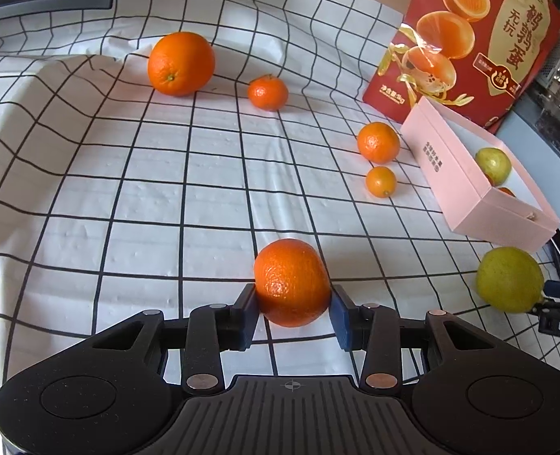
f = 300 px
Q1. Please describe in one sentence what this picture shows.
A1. A black robotic gripper is positioned around an orange fruit on a white cloth with a dark grid pattern, with other round fruits, a pink box and a red printed package or bag nearby.

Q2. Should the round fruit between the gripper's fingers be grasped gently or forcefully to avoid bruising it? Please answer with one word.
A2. Gently

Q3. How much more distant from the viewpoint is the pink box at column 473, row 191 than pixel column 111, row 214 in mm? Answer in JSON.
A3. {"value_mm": 82}

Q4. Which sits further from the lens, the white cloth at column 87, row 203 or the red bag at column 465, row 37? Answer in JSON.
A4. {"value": "red bag"}

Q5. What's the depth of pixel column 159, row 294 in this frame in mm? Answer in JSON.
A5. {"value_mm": 156}

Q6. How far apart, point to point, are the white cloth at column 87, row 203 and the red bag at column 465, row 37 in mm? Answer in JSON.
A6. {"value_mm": 491}

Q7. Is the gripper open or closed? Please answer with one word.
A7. Open

